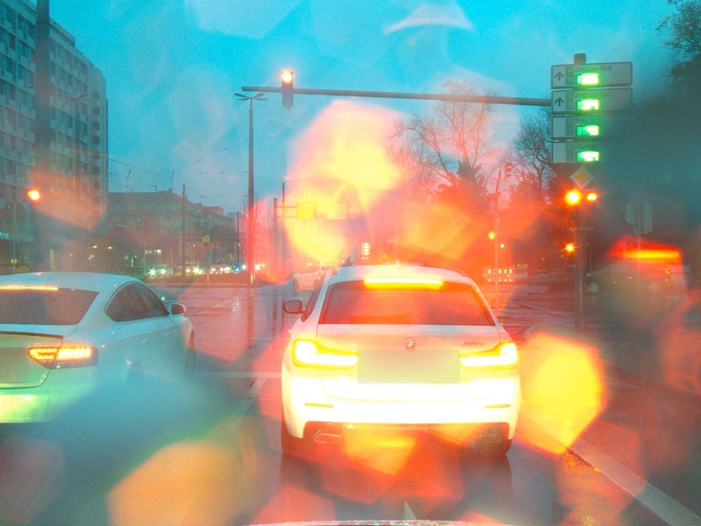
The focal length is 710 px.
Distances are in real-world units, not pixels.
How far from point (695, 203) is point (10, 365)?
14835 millimetres

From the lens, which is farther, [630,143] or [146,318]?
[630,143]

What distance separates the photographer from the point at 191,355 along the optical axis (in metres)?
8.70

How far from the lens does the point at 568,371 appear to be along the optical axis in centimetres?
482

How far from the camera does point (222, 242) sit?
48848mm

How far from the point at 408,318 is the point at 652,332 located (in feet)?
41.3

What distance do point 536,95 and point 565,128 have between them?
1.00 meters

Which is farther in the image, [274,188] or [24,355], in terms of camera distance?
[274,188]

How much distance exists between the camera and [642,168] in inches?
630

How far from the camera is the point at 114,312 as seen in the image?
5471 millimetres

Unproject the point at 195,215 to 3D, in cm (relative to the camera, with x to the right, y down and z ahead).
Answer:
(-1063, -310, 4852)

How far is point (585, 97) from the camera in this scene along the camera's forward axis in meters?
16.2

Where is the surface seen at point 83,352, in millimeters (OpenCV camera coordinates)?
(-1950, 621, 5183)

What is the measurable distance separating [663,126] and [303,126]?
54.7 metres

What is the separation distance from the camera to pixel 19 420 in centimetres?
491

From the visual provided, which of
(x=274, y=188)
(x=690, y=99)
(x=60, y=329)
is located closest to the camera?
(x=60, y=329)

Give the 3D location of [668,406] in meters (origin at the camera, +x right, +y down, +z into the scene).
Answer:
(3.60, 1.54, 8.00)

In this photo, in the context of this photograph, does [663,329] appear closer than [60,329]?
No

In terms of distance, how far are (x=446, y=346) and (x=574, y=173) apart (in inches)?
499

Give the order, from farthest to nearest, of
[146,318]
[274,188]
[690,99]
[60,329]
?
[274,188]
[690,99]
[146,318]
[60,329]

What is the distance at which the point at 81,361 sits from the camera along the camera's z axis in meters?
5.13

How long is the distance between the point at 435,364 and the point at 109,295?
2.90 metres

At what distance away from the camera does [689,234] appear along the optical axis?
1575cm
